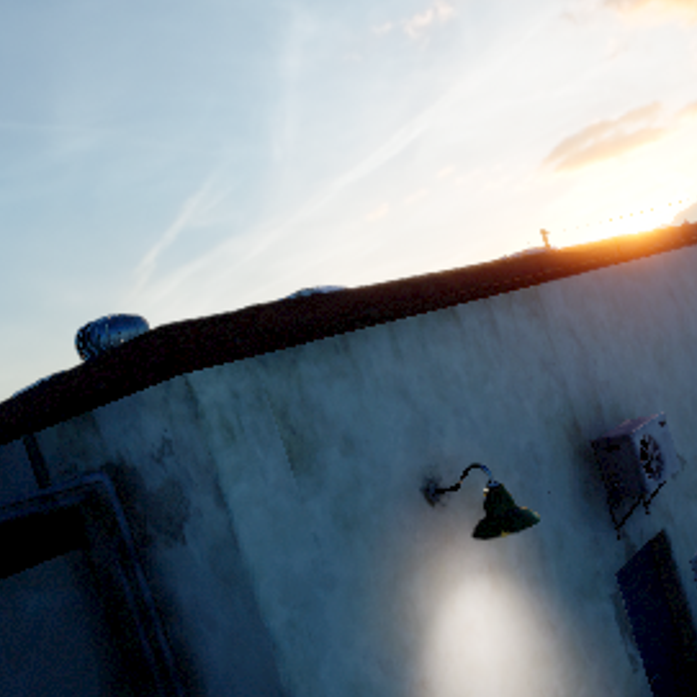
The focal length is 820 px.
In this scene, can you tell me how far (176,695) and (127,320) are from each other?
303 cm

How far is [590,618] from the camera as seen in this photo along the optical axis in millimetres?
6480

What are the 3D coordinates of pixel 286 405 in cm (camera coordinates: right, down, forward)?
(-34, 35, 482)

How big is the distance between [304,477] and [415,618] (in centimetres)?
122

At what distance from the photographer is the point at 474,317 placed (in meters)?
6.36

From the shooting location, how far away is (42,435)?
18.1 ft

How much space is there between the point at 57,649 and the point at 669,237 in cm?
758

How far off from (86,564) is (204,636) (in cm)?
113

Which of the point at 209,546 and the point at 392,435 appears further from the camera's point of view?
the point at 392,435

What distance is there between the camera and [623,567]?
7.37 m

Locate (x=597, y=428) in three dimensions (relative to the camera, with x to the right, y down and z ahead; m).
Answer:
(2.29, 0.74, 7.30)

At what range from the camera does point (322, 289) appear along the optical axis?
9127 mm

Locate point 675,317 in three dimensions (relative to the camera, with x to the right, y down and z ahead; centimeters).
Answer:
(372, -33, 911)

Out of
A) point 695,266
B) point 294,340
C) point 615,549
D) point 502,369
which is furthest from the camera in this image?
point 695,266

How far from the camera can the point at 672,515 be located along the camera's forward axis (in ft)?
26.0

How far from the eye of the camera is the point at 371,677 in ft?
15.6

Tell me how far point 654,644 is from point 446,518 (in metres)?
3.35

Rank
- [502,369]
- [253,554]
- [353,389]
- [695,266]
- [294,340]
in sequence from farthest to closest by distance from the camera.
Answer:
[695,266] → [502,369] → [353,389] → [294,340] → [253,554]

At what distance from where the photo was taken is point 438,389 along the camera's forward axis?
5.83m

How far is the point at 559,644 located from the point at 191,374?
366cm

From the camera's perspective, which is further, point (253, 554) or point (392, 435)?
point (392, 435)

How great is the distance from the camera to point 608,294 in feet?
26.4

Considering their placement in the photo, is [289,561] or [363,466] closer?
[289,561]
